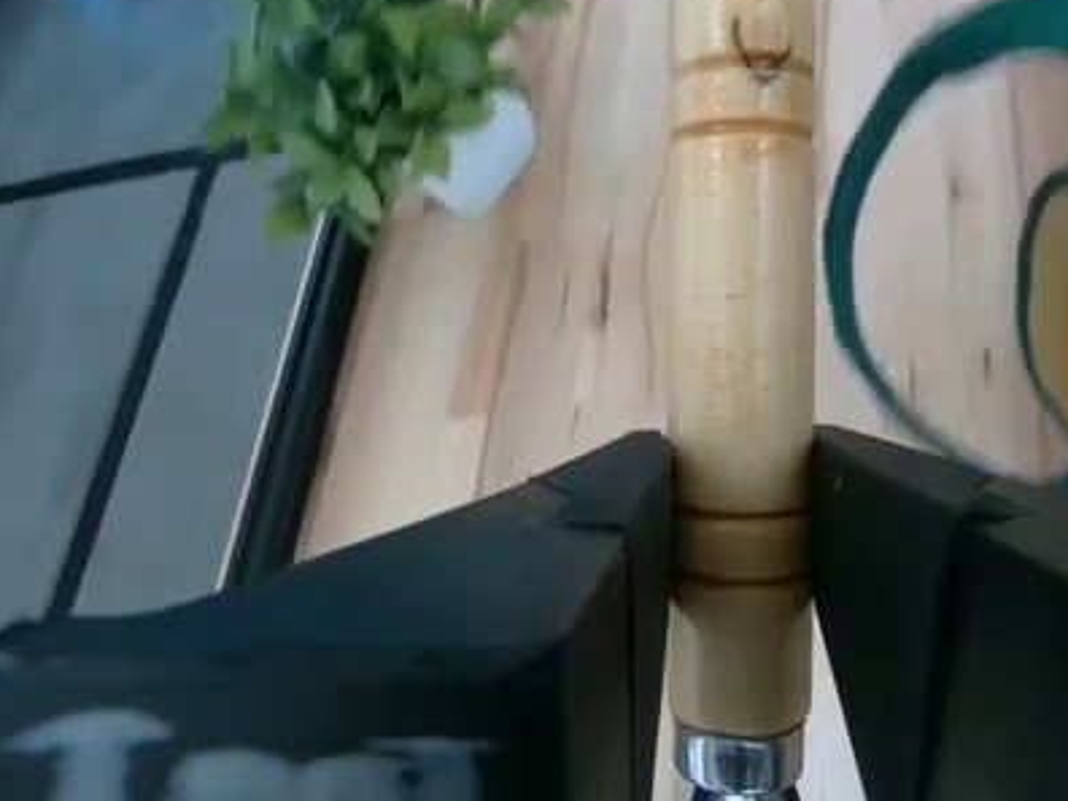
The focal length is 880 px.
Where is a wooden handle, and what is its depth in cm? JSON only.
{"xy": [737, 306], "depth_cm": 9.7}
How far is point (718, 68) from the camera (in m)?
0.098
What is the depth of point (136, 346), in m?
1.950
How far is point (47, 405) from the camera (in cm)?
200.1
